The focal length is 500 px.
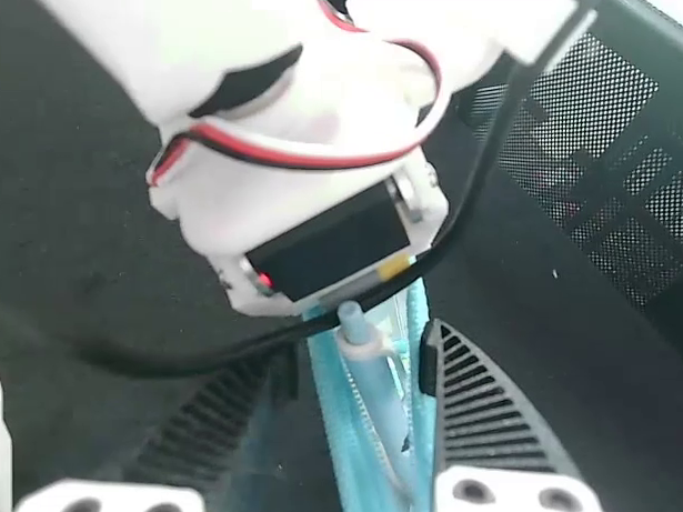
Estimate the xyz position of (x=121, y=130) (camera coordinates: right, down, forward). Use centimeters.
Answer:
(-16.7, -9.6, 38.2)

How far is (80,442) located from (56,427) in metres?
0.014

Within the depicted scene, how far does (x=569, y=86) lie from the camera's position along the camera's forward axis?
451 mm

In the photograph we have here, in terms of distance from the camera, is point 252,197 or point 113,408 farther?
point 113,408

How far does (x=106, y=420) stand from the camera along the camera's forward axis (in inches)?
10.07

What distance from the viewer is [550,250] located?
45.3 centimetres

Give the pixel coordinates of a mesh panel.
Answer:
[616,159]

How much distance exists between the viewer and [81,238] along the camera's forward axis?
31.6cm

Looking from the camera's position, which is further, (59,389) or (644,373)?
(644,373)

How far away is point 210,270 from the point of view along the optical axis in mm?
331

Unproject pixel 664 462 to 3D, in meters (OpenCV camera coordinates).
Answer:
(0.223, 0.143, 0.350)

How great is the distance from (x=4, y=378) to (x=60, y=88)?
24.1 cm

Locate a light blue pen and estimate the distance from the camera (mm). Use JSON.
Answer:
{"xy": [381, 395], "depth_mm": 137}

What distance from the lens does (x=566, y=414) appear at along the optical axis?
0.349 m

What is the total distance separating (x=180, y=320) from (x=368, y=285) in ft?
0.661

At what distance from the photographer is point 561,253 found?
456mm

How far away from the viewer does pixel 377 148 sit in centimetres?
10.1

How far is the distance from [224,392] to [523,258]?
38.1 cm

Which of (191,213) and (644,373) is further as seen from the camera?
(644,373)
